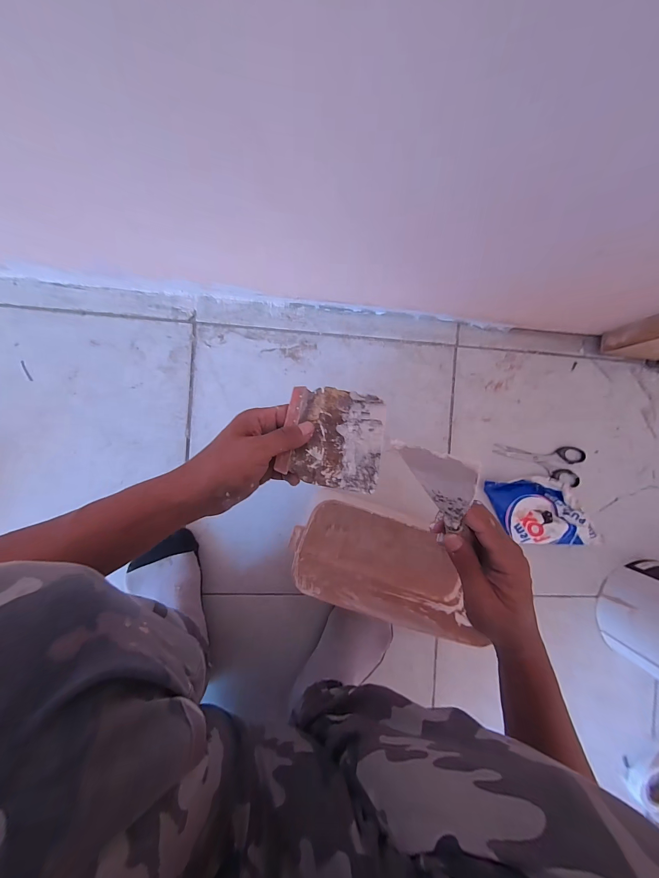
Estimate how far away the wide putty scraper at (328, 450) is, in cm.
31.5
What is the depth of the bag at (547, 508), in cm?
50.6
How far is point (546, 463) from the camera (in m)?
0.52
